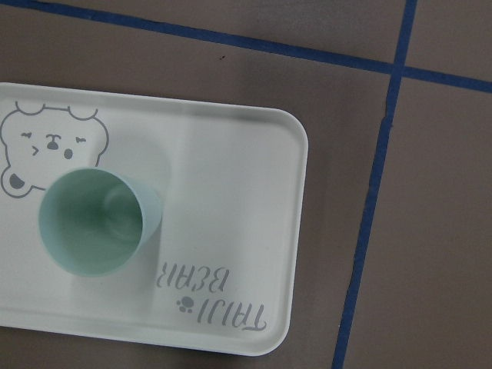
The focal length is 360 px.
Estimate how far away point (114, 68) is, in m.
0.33
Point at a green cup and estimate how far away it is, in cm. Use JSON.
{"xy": [100, 214], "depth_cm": 32.0}
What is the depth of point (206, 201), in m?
0.33
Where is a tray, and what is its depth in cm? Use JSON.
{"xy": [209, 284], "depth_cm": 32.5}
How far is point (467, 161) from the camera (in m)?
0.32
